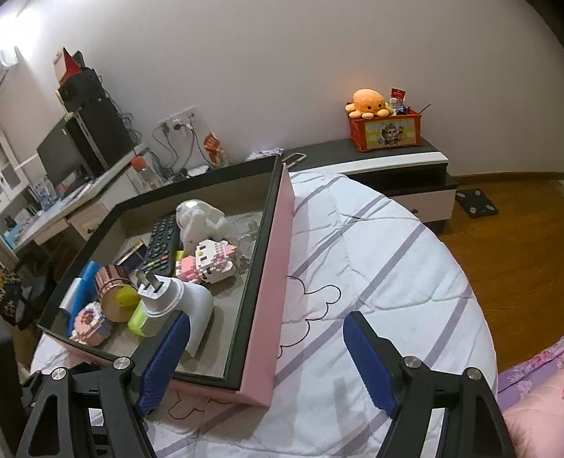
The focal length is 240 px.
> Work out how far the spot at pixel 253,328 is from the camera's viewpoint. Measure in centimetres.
12.0 centimetres.
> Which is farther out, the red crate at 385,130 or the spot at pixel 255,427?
The red crate at 385,130.
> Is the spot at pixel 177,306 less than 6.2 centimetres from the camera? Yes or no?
No.
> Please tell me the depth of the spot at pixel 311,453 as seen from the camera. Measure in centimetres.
9.0 centimetres.
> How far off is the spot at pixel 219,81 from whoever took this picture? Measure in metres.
1.003 metres.
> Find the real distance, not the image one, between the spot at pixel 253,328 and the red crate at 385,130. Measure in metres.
1.067 metres.
